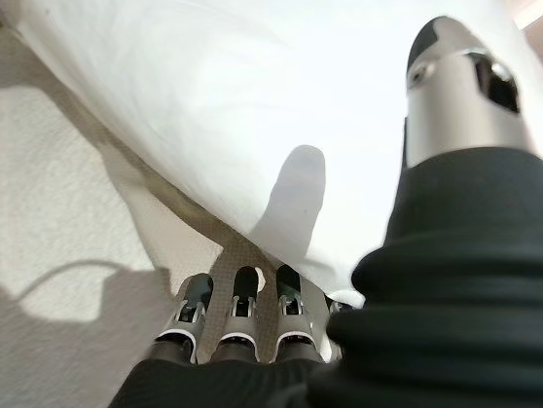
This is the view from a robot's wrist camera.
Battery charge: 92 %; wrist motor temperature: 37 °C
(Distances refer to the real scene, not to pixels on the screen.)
Q1. Please estimate how far the point at (65, 24) lies from the point at (258, 73).
A1. Best guess: 12.5 centimetres.

Q2. Between the duvet at (249, 113) and the point at (186, 23), what's the distance?
A2. I'd say 7.3 centimetres.

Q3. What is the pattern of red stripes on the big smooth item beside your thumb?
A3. It has no stripes; it's plain white.

Q4. What's the camera's distance to the duvet at (249, 113)?
A4. Looks like 17.8 centimetres.

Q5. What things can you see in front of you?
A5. I can see a large smooth white item, a pale textured surface, some beige mesh-like material, and my own black and silver fingers.

Q6. From where this photo was taken, how far away is the point at (139, 61)?
A6. It's roughly 17.9 centimetres from the lens.

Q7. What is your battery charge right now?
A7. My battery charge is 92 %.

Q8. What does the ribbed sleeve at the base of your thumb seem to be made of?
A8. It seems to be made of black rubber or a similar flexible material.

